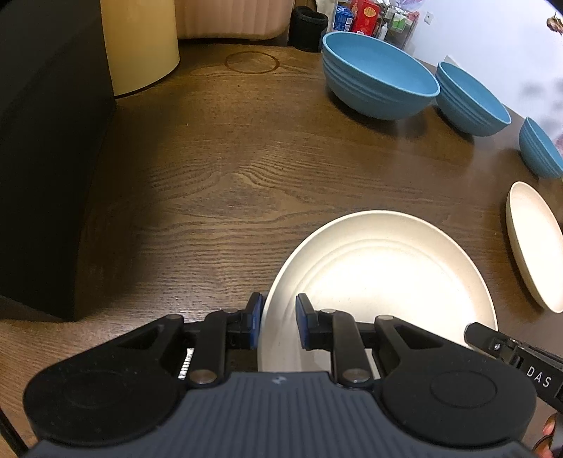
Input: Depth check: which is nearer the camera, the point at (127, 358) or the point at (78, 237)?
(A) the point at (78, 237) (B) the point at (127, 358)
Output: B
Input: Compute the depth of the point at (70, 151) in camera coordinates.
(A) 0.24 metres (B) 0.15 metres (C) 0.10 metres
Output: B
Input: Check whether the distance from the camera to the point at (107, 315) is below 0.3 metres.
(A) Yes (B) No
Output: A
